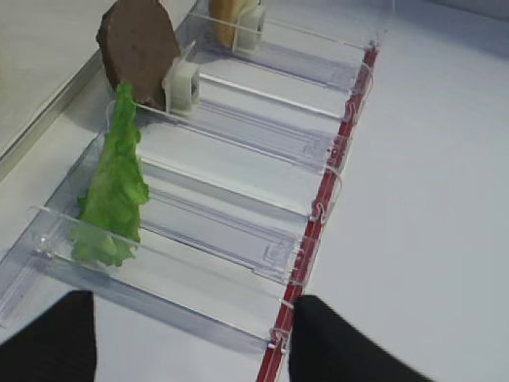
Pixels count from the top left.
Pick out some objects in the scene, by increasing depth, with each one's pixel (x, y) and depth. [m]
- green lettuce leaf: [118, 189]; 0.272 m
- brown patty: [137, 39]; 0.365 m

